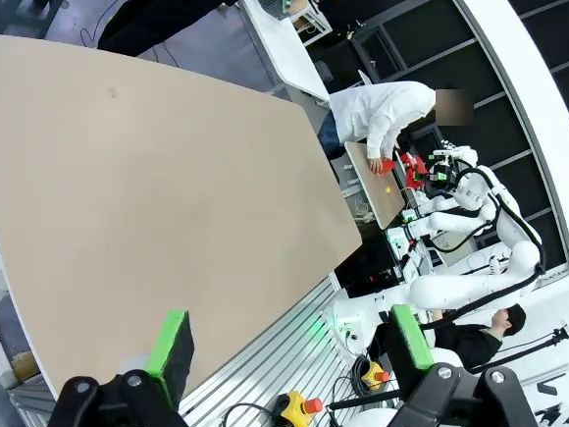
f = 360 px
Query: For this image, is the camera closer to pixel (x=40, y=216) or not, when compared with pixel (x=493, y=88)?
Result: yep
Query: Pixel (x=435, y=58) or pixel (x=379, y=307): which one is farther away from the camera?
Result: pixel (x=435, y=58)
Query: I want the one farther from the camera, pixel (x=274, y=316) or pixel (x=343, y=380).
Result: pixel (x=343, y=380)
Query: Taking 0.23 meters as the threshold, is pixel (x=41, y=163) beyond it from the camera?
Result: yep
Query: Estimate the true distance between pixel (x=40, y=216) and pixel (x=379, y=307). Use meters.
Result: 1.030 meters
